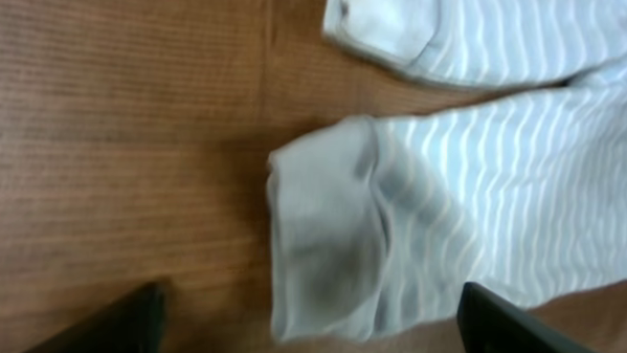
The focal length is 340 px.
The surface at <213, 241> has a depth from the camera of 10.5 centimetres.
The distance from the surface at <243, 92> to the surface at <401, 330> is 10.3 centimetres.
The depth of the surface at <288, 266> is 10.9 centimetres.
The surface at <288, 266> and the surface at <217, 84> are 6.1 centimetres apart.
